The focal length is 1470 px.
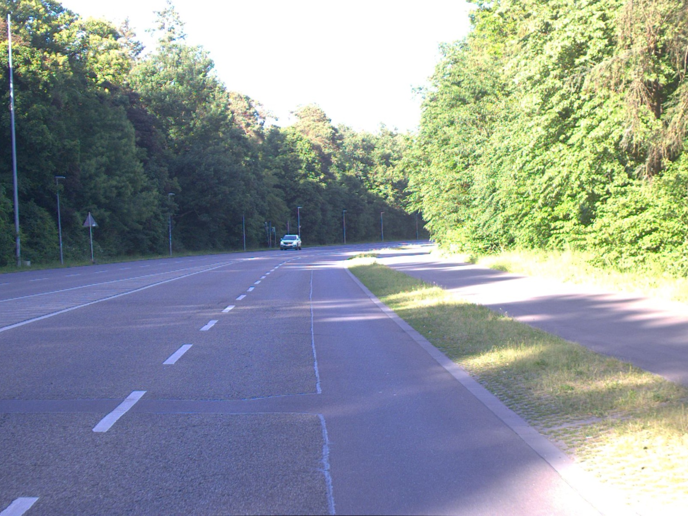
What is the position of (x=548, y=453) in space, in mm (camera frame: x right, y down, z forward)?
(1483, 1413, 10737)

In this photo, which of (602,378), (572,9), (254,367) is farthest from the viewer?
(572,9)

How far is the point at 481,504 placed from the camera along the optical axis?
8.62 m

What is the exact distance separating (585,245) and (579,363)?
119 feet

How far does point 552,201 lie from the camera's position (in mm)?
47680

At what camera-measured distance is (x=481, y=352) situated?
19388mm

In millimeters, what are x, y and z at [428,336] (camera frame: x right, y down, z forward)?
(1282, 1197, 22470)

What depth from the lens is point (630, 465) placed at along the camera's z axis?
1000cm

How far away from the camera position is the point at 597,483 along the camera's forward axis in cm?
932

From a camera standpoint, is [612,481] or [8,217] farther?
[8,217]

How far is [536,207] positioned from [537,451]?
44541mm

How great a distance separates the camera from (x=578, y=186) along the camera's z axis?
4456 cm

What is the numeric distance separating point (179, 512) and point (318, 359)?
397 inches

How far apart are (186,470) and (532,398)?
5190mm

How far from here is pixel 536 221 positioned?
54751 millimetres

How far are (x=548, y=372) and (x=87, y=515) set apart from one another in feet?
29.4

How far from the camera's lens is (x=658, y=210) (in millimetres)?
39059

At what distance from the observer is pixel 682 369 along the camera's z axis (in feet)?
53.5

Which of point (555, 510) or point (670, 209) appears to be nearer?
point (555, 510)

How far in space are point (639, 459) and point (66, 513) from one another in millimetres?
4154

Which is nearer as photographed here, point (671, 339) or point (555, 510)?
point (555, 510)

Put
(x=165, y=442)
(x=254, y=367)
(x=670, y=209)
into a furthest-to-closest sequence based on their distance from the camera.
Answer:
(x=670, y=209) > (x=254, y=367) > (x=165, y=442)

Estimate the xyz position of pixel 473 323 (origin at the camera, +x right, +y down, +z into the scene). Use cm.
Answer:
(219, 109, 2490)
